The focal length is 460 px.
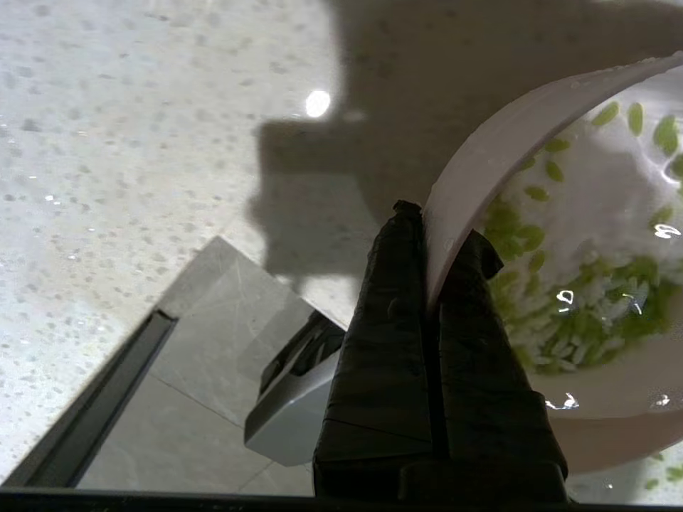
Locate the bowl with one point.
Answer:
(588, 306)

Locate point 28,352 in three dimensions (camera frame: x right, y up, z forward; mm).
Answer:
(-114, -35, 177)

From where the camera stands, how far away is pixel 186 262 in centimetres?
16.4

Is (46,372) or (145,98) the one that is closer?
(145,98)

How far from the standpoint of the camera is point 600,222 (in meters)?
0.150

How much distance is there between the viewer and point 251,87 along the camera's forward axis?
0.140m

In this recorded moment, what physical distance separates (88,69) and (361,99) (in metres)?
0.077

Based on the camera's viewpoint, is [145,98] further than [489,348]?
Yes

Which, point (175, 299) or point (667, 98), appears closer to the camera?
point (667, 98)

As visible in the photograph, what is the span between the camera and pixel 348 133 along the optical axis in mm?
146

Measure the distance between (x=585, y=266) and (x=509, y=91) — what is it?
0.065 m

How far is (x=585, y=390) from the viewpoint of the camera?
6.46 inches

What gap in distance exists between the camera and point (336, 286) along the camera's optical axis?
0.171m

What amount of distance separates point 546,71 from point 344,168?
0.227ft

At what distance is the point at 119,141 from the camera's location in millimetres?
145

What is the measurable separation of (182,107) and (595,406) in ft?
0.572

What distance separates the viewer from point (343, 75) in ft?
0.455

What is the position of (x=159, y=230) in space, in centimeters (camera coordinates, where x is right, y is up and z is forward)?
(-6.0, 0.9, 15.8)
